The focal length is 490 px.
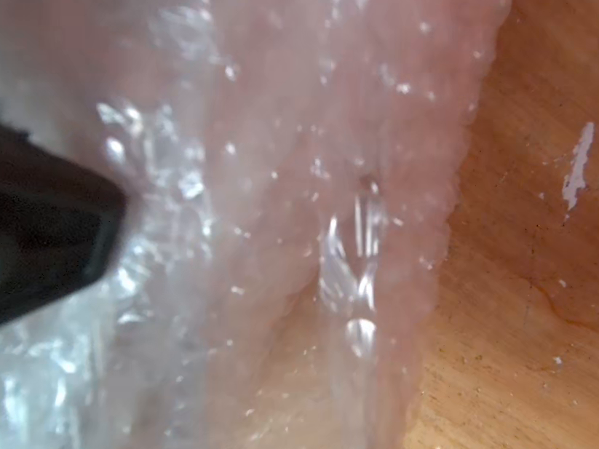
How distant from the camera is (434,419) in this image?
166 mm

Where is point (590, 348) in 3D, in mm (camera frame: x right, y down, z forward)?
(109, 43, 166)

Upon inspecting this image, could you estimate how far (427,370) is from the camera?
164mm

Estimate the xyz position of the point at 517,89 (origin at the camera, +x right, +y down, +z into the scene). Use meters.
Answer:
(0.073, -0.042, 0.154)

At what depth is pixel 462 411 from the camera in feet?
0.547

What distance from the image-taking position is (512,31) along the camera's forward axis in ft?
0.498

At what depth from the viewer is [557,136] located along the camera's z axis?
0.514ft

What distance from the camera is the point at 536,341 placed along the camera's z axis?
0.542 feet

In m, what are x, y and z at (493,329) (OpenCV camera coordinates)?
(0.069, 0.035, 0.164)

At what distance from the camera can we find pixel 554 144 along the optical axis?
0.157 m

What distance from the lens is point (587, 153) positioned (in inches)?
6.22

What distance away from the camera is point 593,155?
6.22 inches
